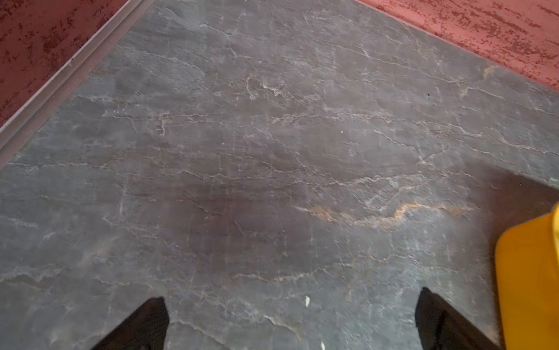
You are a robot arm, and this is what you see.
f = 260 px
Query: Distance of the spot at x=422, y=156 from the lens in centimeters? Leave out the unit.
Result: 27.0
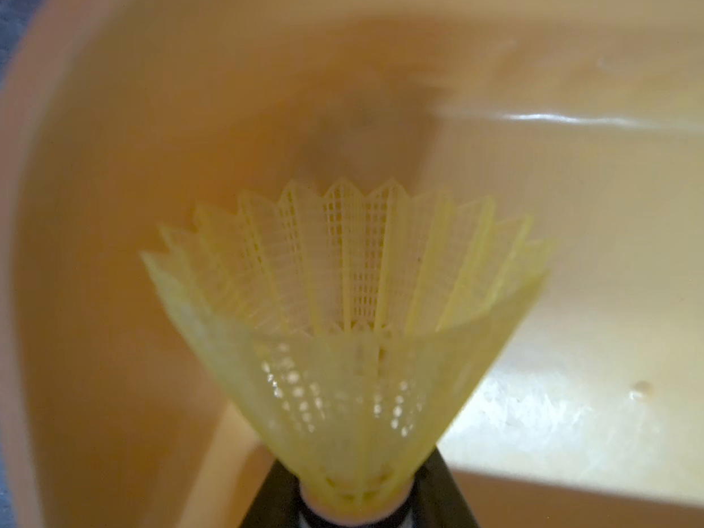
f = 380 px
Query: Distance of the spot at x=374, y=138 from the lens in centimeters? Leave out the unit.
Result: 9.4
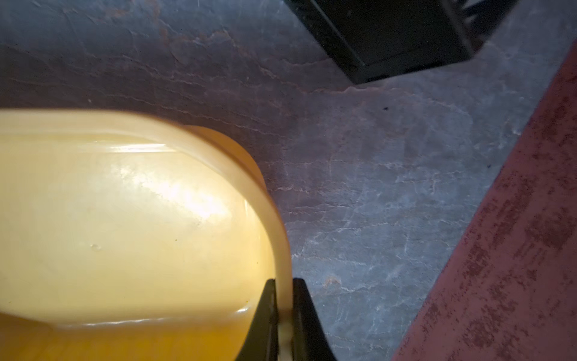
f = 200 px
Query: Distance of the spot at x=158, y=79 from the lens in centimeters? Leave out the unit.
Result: 13.4
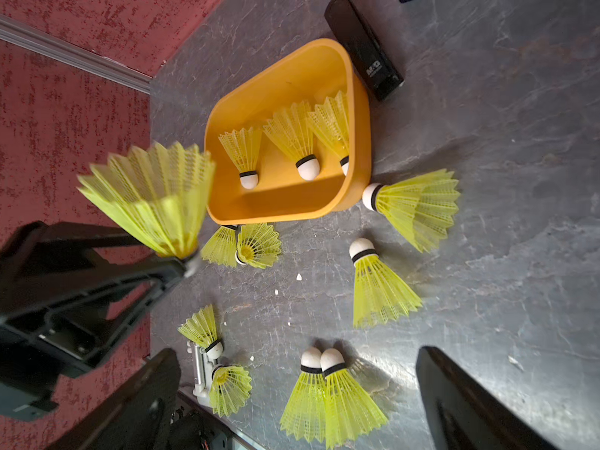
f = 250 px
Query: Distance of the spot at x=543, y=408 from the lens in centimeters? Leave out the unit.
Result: 19.0
